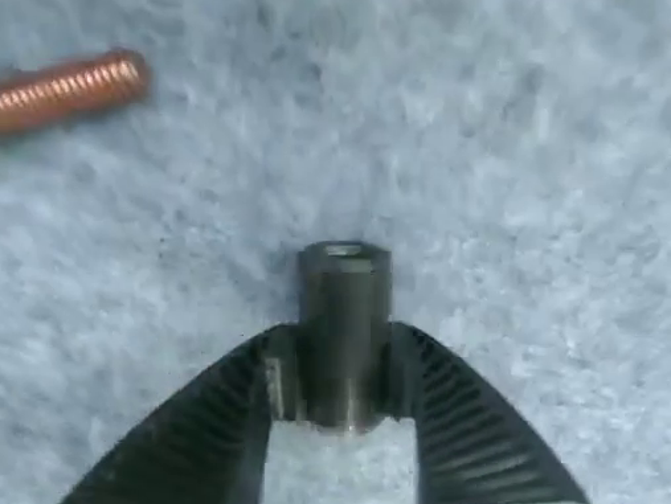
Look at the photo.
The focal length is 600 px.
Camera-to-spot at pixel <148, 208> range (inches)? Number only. 4.6
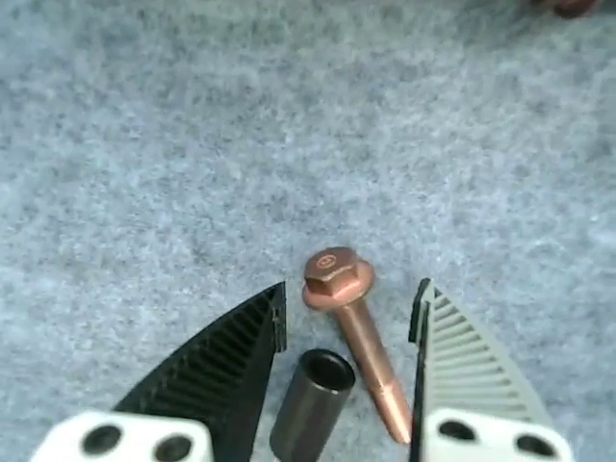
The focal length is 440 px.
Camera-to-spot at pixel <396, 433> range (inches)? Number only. 5.4
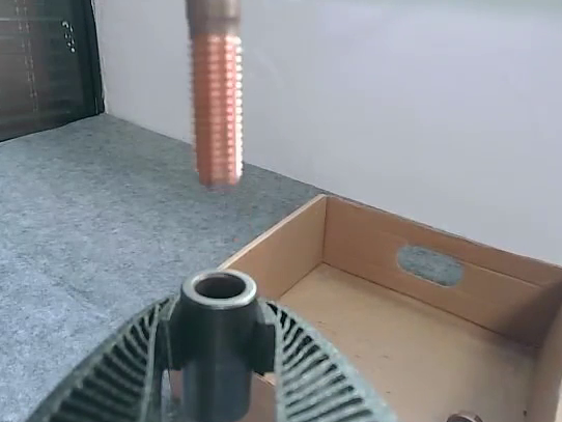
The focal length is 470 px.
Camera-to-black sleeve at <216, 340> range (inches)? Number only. 4.2
